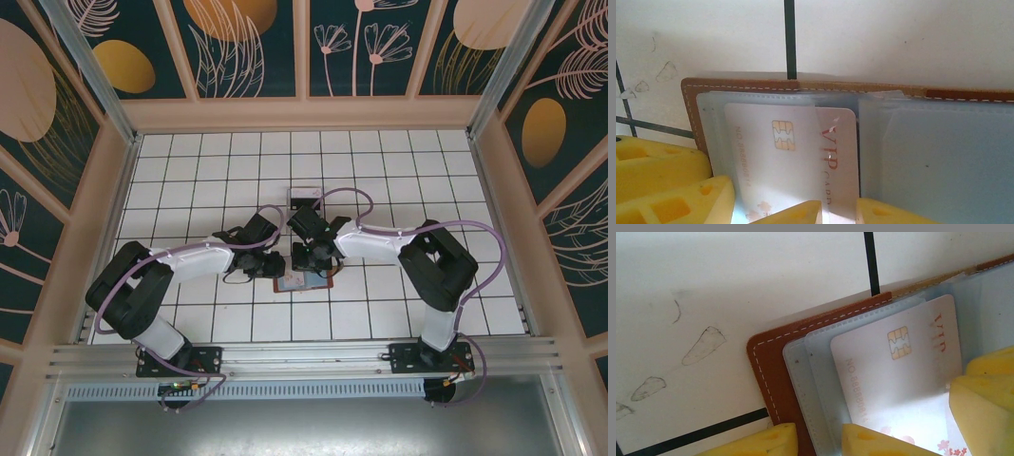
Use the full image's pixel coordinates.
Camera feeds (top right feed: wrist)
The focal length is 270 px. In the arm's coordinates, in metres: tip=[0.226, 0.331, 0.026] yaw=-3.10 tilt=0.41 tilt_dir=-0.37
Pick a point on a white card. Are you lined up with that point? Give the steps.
White card: at (789, 159)
Where the gripper would land: (844, 204)
Error right in the image ~ -0.021 m
Error up in the image ~ 0.015 m
Image right, in the arm's axes = (cos(yaw), sin(yaw)) = (cos(-3.10), sin(-3.10)) = (-0.999, -0.042)
Image up, in the arm's axes = (-sin(yaw), cos(yaw)) = (0.042, -0.999)
Move = error right * image right + error up * image up = -0.021 * (-0.999, -0.042) + 0.015 * (0.042, -0.999) = (0.022, -0.014) m
Target = tip + move = (0.226, 0.331) + (0.022, -0.014) = (0.248, 0.317) m
Length of the move = sqrt(0.022**2 + (-0.014)**2) = 0.026 m
Lined up (within 0.02 m)? 0.026 >= 0.02, so no
